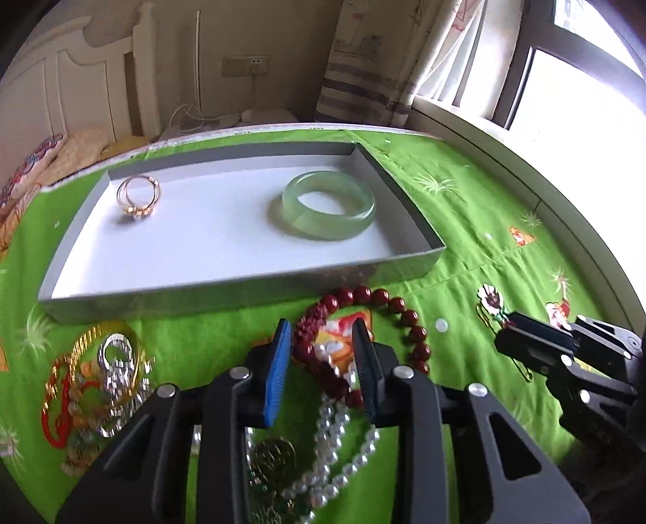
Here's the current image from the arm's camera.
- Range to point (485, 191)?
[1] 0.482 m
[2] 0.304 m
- [2] 0.304 m
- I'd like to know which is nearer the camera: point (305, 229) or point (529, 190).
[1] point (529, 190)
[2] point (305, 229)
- [2] point (305, 229)
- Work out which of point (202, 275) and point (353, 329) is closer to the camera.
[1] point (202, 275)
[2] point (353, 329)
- [2] point (353, 329)
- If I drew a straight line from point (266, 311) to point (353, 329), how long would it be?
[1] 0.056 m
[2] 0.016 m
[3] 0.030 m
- [1] 0.056 m
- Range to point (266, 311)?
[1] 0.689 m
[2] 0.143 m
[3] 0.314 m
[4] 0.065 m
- [2] 0.143 m
